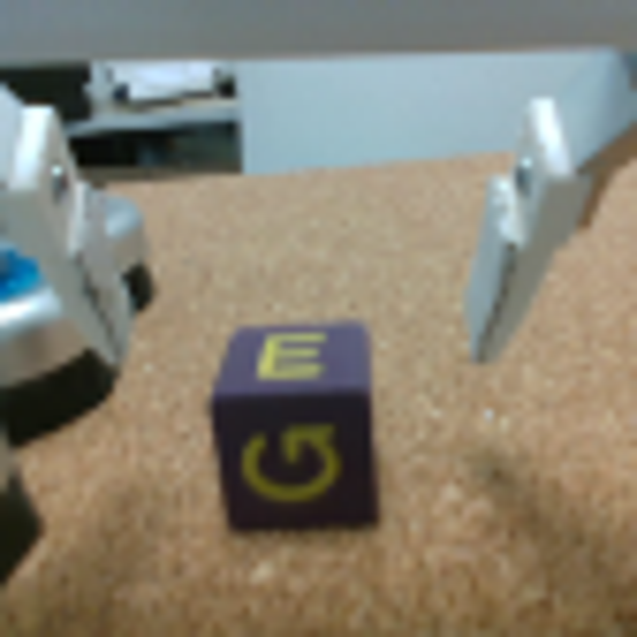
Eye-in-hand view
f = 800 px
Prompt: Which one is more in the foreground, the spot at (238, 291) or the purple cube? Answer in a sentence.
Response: Of the spot at (238, 291) and the purple cube, the lower depth value goes to the purple cube.

